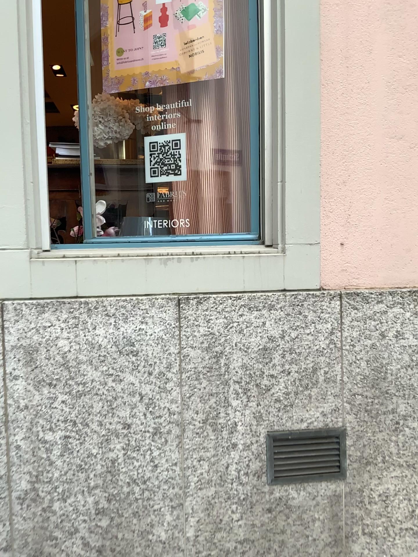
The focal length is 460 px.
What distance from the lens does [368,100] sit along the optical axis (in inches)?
69.9

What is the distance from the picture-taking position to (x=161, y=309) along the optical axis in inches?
67.6

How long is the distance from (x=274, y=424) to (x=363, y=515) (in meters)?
0.52

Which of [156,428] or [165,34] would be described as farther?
[165,34]

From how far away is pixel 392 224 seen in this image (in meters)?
1.81

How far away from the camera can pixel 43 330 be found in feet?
5.48

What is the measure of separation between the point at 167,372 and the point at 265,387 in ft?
1.23

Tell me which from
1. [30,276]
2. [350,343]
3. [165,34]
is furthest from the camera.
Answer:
[165,34]

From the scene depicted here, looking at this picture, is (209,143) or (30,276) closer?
(30,276)

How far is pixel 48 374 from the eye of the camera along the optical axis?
5.50ft

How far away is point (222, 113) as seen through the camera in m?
2.23

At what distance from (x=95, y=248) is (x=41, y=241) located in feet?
0.65

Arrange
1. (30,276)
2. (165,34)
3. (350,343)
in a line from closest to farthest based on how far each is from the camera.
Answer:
(30,276)
(350,343)
(165,34)

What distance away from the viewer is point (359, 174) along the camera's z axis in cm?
179

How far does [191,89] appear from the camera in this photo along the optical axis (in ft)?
7.43

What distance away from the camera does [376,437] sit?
182 cm

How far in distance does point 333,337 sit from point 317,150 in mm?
717

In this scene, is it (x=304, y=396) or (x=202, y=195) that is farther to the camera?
(x=202, y=195)

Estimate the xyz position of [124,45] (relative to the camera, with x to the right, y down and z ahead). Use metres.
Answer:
(-0.39, -1.05, 2.15)

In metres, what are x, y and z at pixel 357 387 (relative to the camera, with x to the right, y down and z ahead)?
(0.58, 0.45, 1.80)

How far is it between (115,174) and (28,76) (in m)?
0.80

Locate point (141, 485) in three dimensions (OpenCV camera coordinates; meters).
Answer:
(-0.25, 0.79, 1.72)

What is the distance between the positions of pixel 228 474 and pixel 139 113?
5.40 ft
